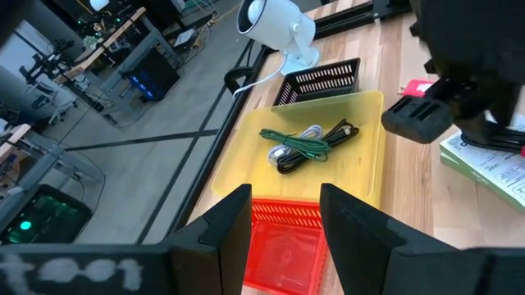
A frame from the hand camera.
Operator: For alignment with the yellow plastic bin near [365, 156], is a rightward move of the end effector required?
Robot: yep
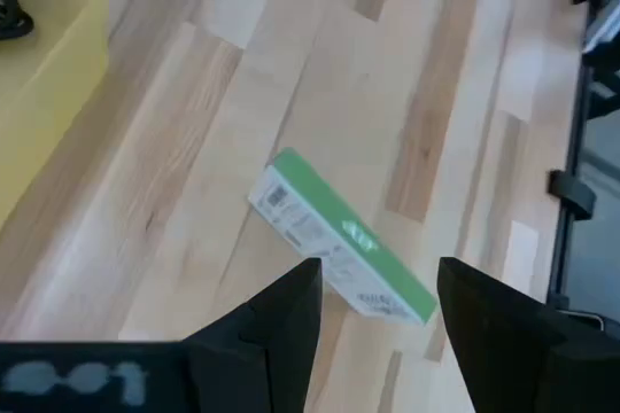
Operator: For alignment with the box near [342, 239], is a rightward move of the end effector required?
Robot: nope
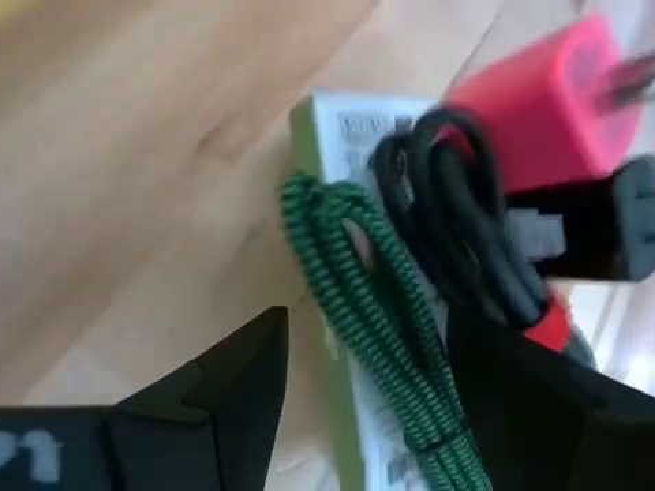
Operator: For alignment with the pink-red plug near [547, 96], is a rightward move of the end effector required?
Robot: yep
